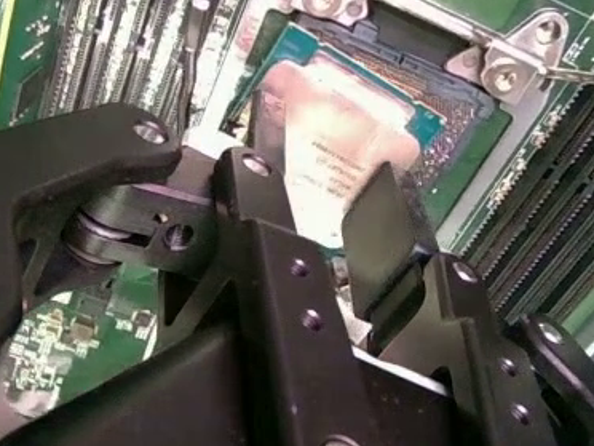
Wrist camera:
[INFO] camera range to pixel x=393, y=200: 14 centimeters
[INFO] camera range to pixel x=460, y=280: 12 centimeters
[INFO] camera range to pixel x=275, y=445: 7 centimeters
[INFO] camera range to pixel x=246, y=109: 16 centimeters
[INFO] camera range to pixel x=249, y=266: 9 centimeters
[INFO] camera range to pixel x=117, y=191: 10 centimeters
